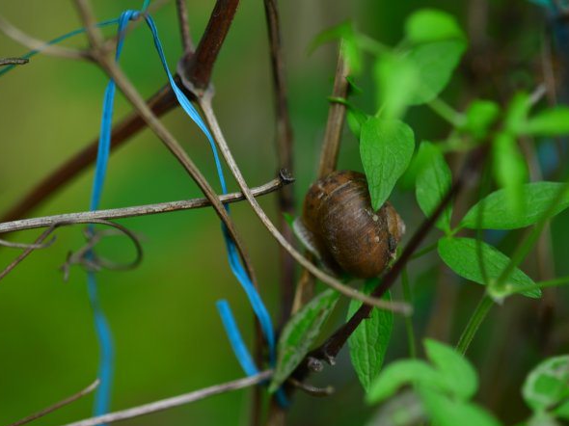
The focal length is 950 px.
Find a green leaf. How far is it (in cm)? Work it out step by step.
Pixel: (508, 218)
Endpoints: (460, 224), (567, 196)
Span in the image = √((567 - 460)² + (224 - 196)²) = 111 px
Actual span ≈ 3.0 cm
Distance from the camera = focal length × actual span / span in the image = 950 × 3.0 / 111 = 25.7 cm
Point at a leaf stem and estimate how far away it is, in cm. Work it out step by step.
Pixel: (408, 319)
Endpoints: (413, 255), (413, 358)
Span in the image = 358 - 255 = 103 px
Actual span ≈ 2.9 cm
Distance from the camera = focal length × actual span / span in the image = 950 × 2.9 / 103 = 26.7 cm
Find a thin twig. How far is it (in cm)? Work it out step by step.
Pixel: (326, 161)
Endpoints: (295, 311), (341, 51)
Span in the image = √((341 - 295)² + (311 - 51)²) = 264 px
Actual span ≈ 8.2 cm
Distance from the camera = focal length × actual span / span in the image = 950 × 8.2 / 264 = 29.5 cm
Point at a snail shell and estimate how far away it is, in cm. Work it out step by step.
Pixel: (348, 226)
Endpoints: (312, 184), (386, 268)
Span in the image = √((386 - 312)² + (268 - 184)²) = 112 px
Actual span ≈ 3.2 cm
Distance from the camera = focal length × actual span / span in the image = 950 × 3.2 / 112 = 27.1 cm
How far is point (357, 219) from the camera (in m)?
0.266
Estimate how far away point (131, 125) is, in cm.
30.2
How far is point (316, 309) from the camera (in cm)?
28.2
